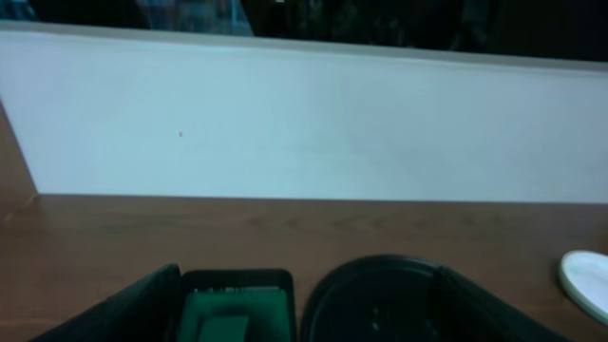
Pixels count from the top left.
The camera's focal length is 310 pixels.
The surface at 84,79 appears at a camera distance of 24.7 inches.
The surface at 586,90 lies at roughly 28.9 inches from the camera.
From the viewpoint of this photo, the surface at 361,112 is 28.0 inches away.
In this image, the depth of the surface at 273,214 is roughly 29.1 inches.
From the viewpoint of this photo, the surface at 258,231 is 26.7 inches away.
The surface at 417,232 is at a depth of 28.2 inches.
